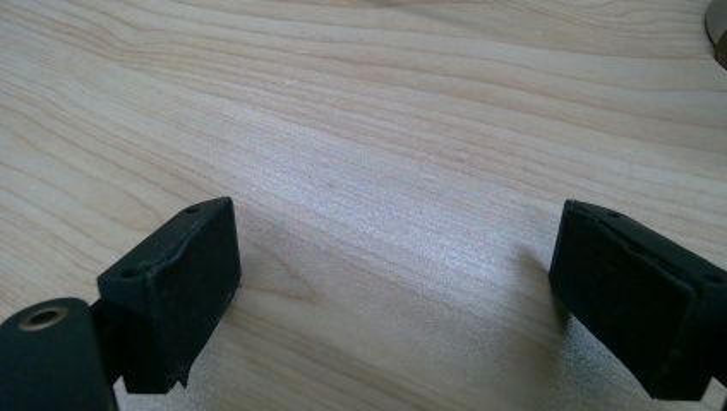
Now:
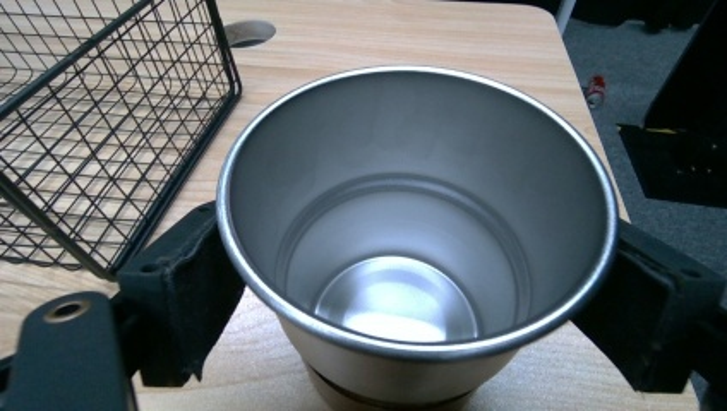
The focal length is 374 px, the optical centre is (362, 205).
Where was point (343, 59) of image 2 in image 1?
out of view
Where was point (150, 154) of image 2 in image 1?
out of view
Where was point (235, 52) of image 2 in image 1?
out of view
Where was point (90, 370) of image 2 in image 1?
on the gripper
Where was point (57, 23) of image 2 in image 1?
out of view
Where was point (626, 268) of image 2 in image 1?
on the gripper
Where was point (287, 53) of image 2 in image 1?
out of view
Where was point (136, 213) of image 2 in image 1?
out of view
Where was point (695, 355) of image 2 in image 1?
on the gripper
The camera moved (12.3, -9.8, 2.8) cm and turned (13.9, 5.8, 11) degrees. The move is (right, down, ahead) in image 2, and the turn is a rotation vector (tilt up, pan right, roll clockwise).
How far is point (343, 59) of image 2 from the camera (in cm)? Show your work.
Same point in image 1: out of view, so can't triangulate
Depth by eye: about 27.1 cm
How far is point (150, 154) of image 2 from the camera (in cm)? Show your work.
Same point in image 1: out of view, so can't triangulate
Depth by eye: about 20.6 cm
